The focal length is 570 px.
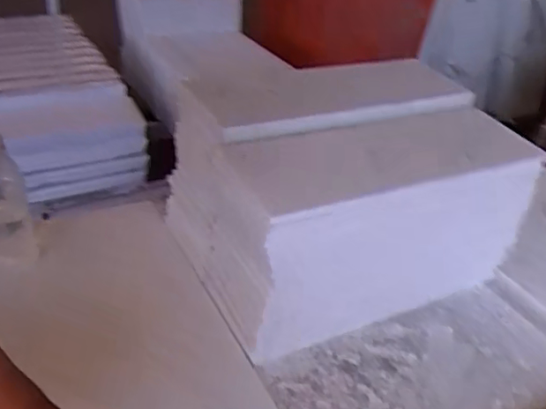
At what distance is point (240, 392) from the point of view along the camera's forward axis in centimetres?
71.3

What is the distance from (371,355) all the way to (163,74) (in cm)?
175.6

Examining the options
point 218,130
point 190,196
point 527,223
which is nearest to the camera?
point 218,130

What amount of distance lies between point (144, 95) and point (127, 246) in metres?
1.642

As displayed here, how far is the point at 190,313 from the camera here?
802mm

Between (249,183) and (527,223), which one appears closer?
(249,183)

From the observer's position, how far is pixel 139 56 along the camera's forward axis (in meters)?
2.414

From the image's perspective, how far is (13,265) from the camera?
2.726 ft

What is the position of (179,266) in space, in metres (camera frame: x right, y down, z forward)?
(-0.141, 0.094, 0.877)

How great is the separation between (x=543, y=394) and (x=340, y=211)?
1.316 feet

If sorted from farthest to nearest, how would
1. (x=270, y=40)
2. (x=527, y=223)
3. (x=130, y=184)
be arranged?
(x=270, y=40) → (x=130, y=184) → (x=527, y=223)

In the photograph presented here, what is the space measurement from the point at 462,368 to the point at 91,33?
7.737 feet

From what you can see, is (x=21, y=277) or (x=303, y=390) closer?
(x=303, y=390)

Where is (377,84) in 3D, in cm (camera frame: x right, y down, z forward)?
(20.5, -23.8, 112.4)

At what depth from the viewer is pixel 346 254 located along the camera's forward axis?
77.1cm

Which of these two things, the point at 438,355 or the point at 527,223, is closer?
the point at 438,355

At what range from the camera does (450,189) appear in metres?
0.749

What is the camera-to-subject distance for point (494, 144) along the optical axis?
822mm

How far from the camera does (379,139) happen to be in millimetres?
812

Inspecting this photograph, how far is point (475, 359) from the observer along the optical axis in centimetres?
83.0

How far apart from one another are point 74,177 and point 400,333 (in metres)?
1.966

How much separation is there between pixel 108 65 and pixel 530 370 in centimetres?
220.8

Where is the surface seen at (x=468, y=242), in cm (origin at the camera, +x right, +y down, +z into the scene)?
(30.4, 6.0, 87.7)
